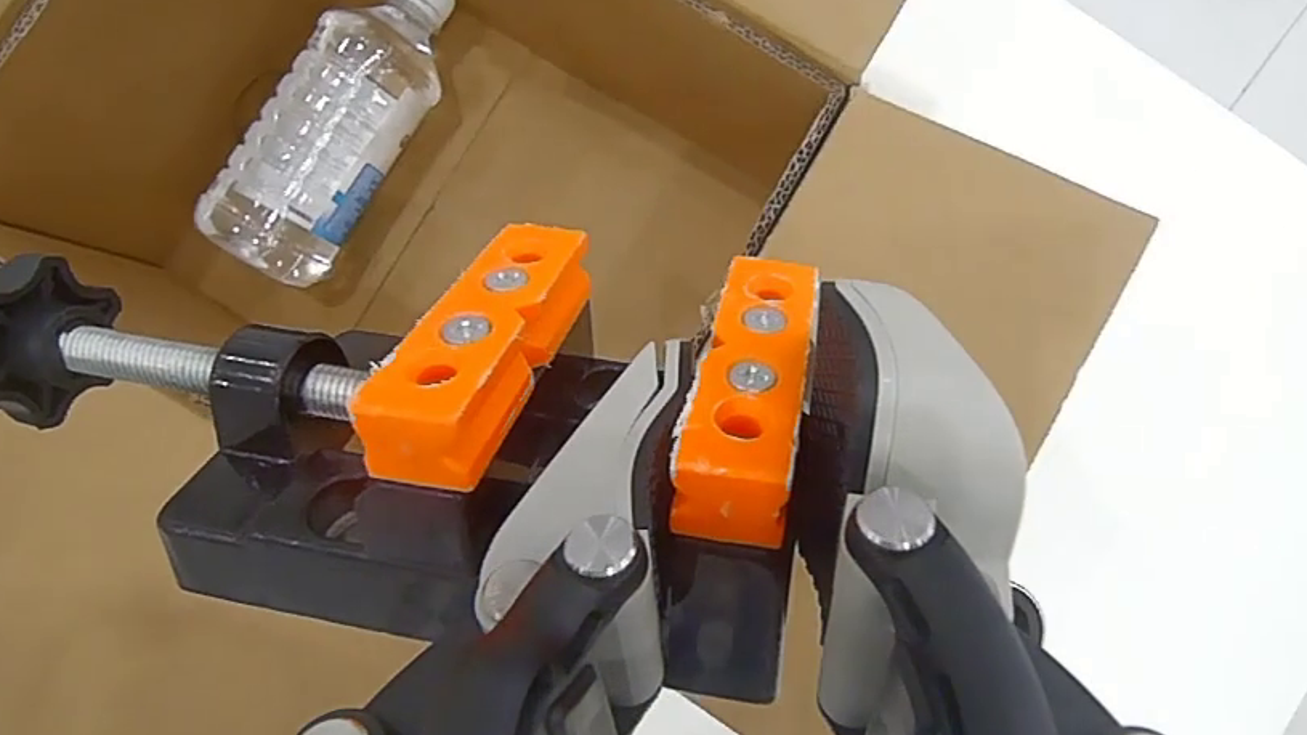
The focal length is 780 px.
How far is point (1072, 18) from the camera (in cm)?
48.4
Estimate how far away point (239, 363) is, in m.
0.123
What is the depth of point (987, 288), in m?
0.277
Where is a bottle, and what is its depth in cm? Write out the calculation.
Pixel: (291, 194)
Opposite edges: (282, 81), (397, 157)
Apparent span = √((397 - 282)² + (157 - 81)²) = 138 px
Physical span ≈ 7.0 cm
Distance from the camera = focal length · physical span / apparent span = 780 · 7.0 / 138 = 39.6 cm
